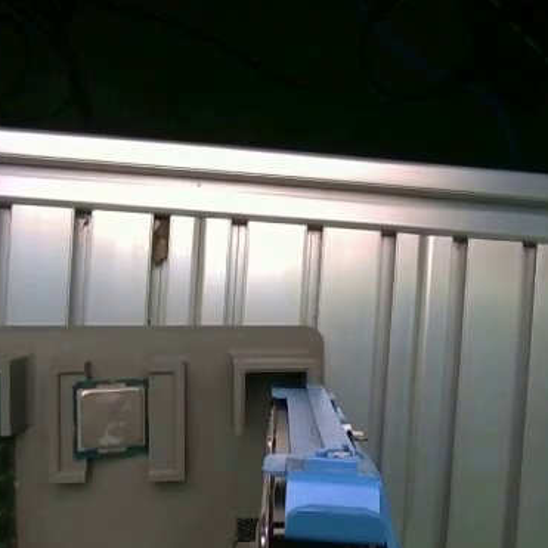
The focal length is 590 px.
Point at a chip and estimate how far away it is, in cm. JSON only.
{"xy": [111, 420], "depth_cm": 28.3}
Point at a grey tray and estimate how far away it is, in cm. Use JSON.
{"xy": [204, 522], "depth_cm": 29.5}
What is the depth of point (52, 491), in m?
0.289
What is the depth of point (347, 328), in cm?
31.1
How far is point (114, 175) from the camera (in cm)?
29.8
